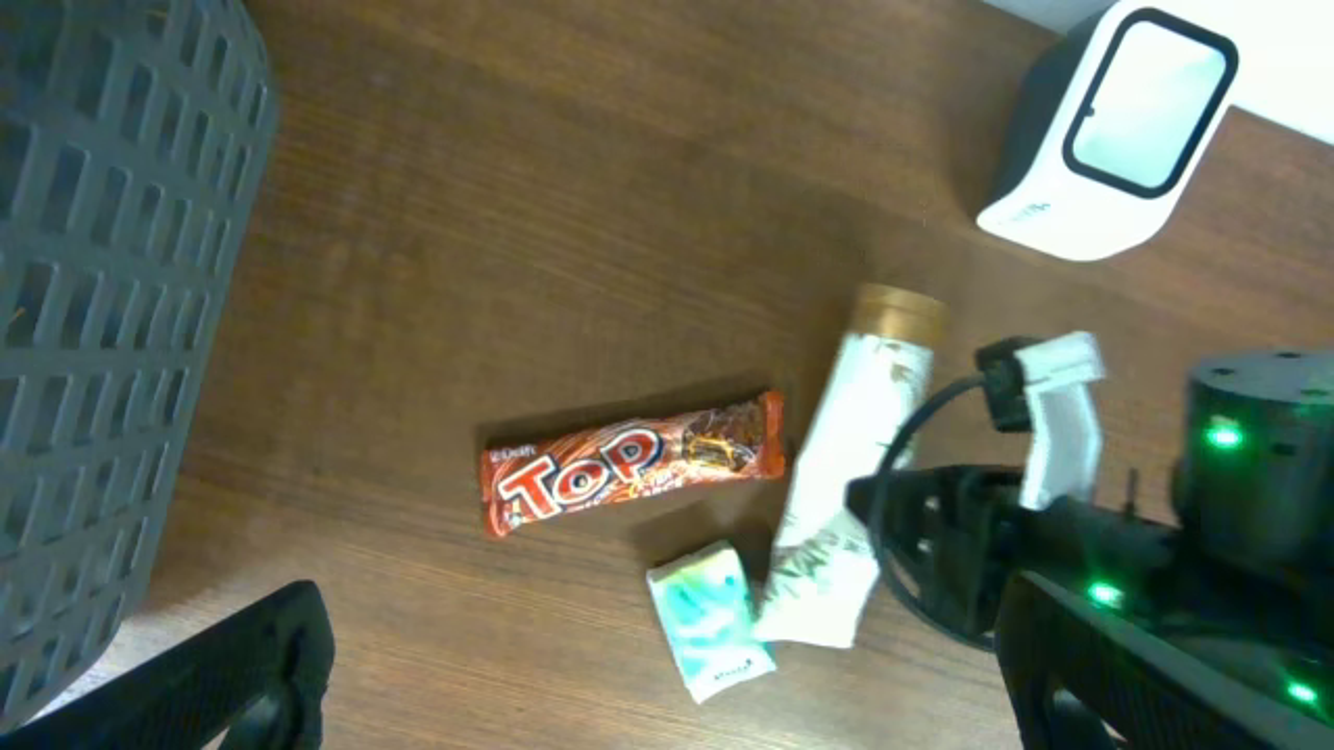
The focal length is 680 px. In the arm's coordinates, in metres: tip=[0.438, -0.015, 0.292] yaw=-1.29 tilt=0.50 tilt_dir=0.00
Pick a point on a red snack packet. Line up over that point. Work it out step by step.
Red snack packet: at (622, 461)
Where the gripper would land: (589, 448)
Error right in the image ≈ 0.019 m
Error up in the image ≈ -0.007 m
Image right, in the arm's axes = (cos(yaw), sin(yaw)) = (cos(-1.29), sin(-1.29)) = (0.277, -0.961)
Image up, in the arm's axes = (-sin(yaw), cos(yaw)) = (0.961, 0.277)
Move = error right × image right + error up × image up = 0.019 × (0.277, -0.961) + (-0.007) × (0.961, 0.277) = (-0.001, -0.020) m
New position = tip + move = (0.438, -0.015) + (-0.001, -0.020) = (0.437, -0.035) m
Length of the move = √((-0.001)² + (-0.020)²) = 0.02002 m
Lined up already (within 0.02 m)? 0.02002 ≥ 0.02, so no
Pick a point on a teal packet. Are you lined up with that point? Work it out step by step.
Teal packet: at (697, 584)
Where the gripper would land: (589, 448)
Error right in the image ≈ 0.063 m
Error up in the image ≈ -0.078 m
Image right, in the arm's axes = (cos(yaw), sin(yaw)) = (cos(-1.29), sin(-1.29)) = (0.277, -0.961)
Image up, in the arm's axes = (-sin(yaw), cos(yaw)) = (0.961, 0.277)
Move = error right × image right + error up × image up = 0.063 × (0.277, -0.961) + (-0.078) × (0.961, 0.277) = (-0.058, -0.082) m
New position = tip + move = (0.438, -0.015) + (-0.058, -0.082) = (0.380, -0.097) m
Length of the move = √((-0.058)² + (-0.082)²) = 0.100 m
Lined up (within 0.02 m)? 0.100 ≥ 0.02, so no
